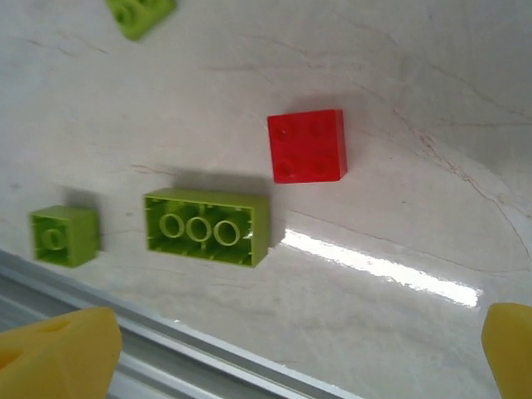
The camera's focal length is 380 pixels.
- If a push sent the small lime brick near x=65, y=235 sliding away from the long lime brick near x=207, y=228, which direction would it head from the camera's viewpoint, left or right?
- Left.
- If the arm jogs its gripper a bit to the left in the camera image, does that move it toward or away from the small lime brick near x=65, y=235?
- Toward.
- Suppose wrapping paper unrolled sideways across the frame reached the long lime brick near x=207, y=228 first and the single red brick near x=307, y=145 second. Which edge, left or right, did it start at?
- Left.
